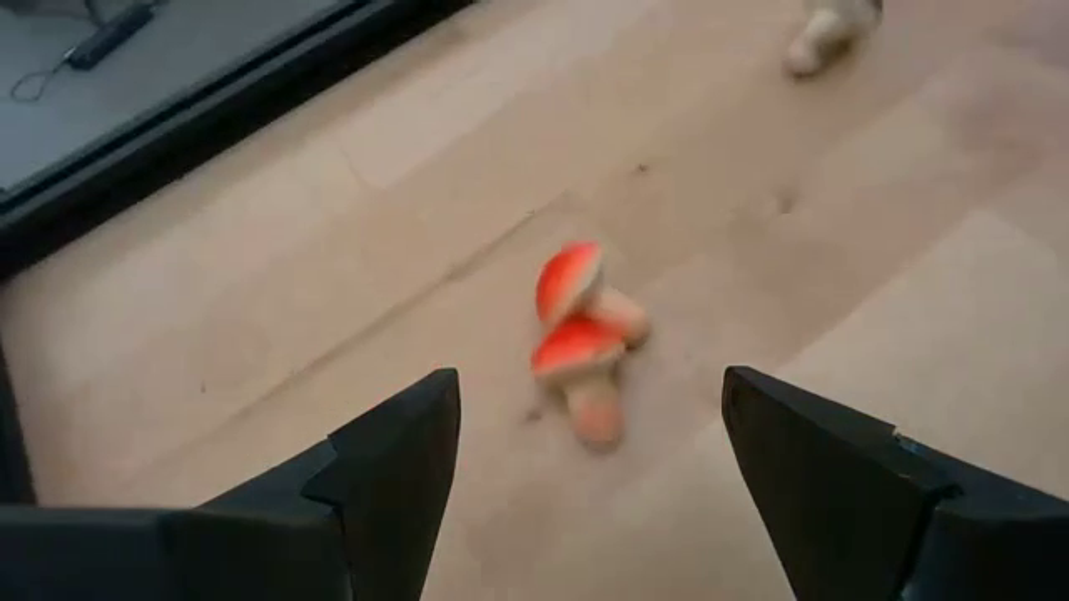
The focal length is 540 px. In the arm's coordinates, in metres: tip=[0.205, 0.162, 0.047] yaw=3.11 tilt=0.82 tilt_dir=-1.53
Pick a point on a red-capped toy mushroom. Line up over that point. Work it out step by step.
Red-capped toy mushroom: pixel (577, 356)
Spot straight below the gripper: (591, 456)
Offset right in the image ≈ -0.003 m
Offset up in the image ≈ 0.024 m
Image right, in the arm's axes = (cos(yaw), sin(yaw)) = (cos(3.11), sin(3.11)) = (-1.000, 0.032)
Image up, in the arm's axes = (-sin(yaw), cos(yaw)) = (-0.032, -1.000)
Move = offset right * image right + offset up * image up = -0.003 * (-1.000, 0.032) + 0.024 * (-0.032, -1.000) = (0.002, -0.024) m
Goal = tip + move = (0.205, 0.162) + (0.002, -0.024) = (0.207, 0.138) m
Length of the move = sqrt(0.002^2 + (-0.024)^2) = 0.024 m
Lined up already (within 0.02 m)? 0.024 >= 0.02, so no
